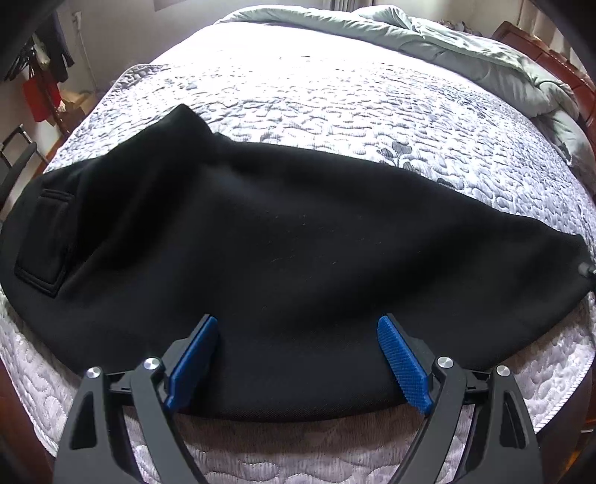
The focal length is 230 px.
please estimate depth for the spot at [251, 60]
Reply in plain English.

The distance from the camera to the spot at [251, 60] is 14.8in.

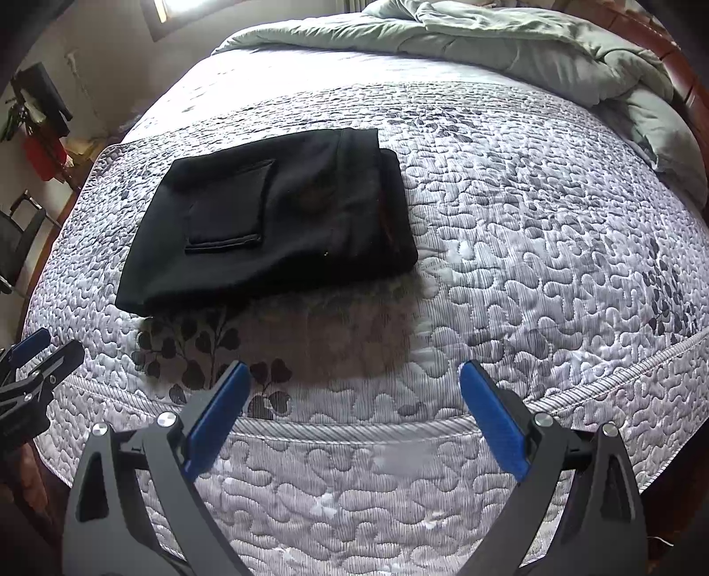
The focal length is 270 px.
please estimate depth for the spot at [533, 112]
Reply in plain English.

The distance from the camera to the spot at [533, 112] is 14.7in.

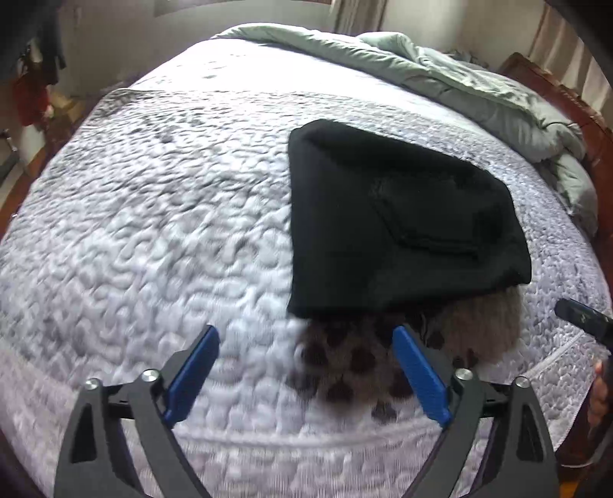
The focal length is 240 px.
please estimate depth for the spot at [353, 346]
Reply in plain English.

The distance from the camera to the spot at [353, 346] is 6.9in.

